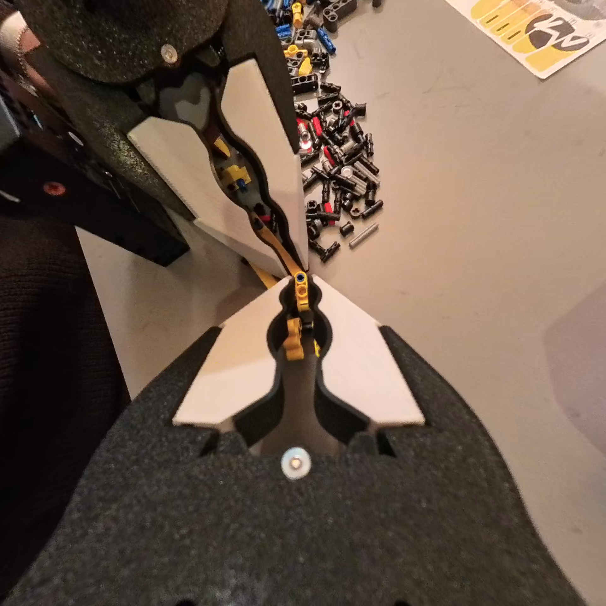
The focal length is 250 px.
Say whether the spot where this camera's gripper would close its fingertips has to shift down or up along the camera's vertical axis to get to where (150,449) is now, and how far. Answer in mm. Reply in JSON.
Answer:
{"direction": "down", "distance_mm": 48}

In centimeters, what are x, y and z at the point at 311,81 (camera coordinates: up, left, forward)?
(16.9, -0.6, 19.4)

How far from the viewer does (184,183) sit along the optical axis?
11.7 centimetres

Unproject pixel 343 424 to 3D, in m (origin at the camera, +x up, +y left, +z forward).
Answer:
(-0.034, -0.011, 0.071)

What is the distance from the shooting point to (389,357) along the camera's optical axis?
3.26 inches

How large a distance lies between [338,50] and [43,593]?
30.7 cm

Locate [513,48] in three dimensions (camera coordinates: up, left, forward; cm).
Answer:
(18.3, -15.2, 18.3)

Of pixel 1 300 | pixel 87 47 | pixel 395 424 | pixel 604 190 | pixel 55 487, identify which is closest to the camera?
pixel 395 424

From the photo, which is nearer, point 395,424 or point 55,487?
point 395,424

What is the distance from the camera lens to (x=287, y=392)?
6.37 inches

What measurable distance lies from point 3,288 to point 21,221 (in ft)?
0.31

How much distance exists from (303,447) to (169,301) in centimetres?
13.6

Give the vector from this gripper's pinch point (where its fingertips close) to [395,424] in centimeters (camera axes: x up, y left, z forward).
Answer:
(-4.5, -2.3, -8.9)

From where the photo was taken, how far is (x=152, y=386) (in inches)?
2.86

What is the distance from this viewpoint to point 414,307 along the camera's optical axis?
161mm

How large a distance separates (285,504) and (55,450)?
0.921 ft

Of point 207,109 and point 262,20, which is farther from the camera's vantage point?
point 207,109

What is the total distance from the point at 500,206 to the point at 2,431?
1.219 ft

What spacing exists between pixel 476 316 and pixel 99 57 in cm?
21.3

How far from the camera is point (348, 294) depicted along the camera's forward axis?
0.17 metres

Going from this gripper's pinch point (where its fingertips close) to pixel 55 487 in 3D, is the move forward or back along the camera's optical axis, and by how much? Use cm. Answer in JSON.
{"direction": "forward", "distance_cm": 6.6}

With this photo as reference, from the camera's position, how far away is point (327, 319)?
100 mm

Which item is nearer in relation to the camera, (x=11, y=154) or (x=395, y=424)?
(x=395, y=424)

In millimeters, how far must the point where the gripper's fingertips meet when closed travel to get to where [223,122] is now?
85

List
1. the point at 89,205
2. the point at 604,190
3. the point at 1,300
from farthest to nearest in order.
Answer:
the point at 1,300
the point at 604,190
the point at 89,205

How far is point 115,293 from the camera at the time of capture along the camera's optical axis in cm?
19.3

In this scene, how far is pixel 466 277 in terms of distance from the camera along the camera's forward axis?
0.16m
